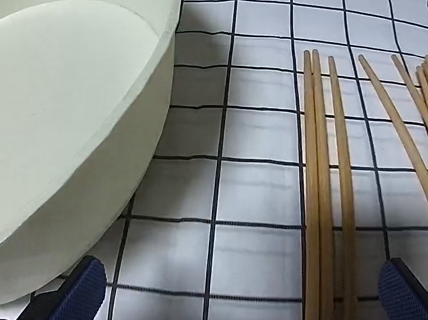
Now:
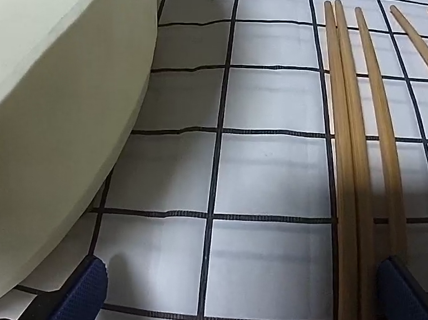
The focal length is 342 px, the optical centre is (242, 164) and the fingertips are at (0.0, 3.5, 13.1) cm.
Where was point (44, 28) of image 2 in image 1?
[71, 59]
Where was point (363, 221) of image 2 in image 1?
[324, 228]
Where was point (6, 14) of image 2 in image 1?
[33, 42]
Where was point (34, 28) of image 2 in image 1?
[61, 57]
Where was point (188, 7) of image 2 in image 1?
[191, 51]
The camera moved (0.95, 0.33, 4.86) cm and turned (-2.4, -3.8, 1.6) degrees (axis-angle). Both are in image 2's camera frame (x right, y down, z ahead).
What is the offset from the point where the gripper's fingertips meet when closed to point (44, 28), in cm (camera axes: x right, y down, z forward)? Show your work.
Match in image 1: (71, 59)
Lens distortion: too large to triangulate
Estimated depth ≈ 16.2 cm
Right of the camera ≈ -11.4 cm
Down from the camera ≈ -7.9 cm
From the fingertips = (right, down, depth) - fingertips = (-11.4, -7.9, 16.2) - (0.0, 3.5, 13.1) = (-11.4, -11.4, 3.1) cm
Between the fingers? no
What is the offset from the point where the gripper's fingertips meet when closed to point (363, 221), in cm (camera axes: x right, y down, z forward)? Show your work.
Match in image 1: (324, 228)
Lens distortion: too large to triangulate
Estimated depth ≈ 12.4 cm
Right of the camera ≈ 4.6 cm
Down from the camera ≈ 2.2 cm
From the fingertips = (right, down, depth) - fingertips = (4.6, 2.2, 12.4) - (0.0, 3.5, 13.1) = (4.6, -1.3, -0.7) cm
Between the fingers? maybe
